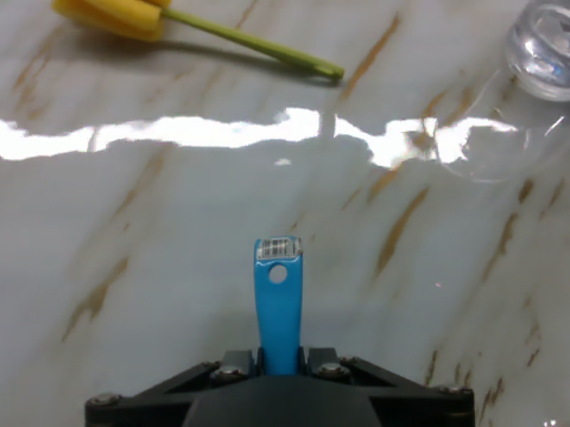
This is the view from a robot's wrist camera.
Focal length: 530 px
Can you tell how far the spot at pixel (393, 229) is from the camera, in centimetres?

Approximately 33.2 cm.

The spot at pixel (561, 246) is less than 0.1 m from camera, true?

Nope.

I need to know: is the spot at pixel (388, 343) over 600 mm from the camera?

Nope.

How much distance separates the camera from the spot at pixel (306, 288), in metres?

Approximately 0.314 m.

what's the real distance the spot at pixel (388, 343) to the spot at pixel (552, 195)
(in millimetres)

Approximately 150 mm.

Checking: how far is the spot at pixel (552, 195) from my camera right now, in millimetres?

Approximately 349 mm.

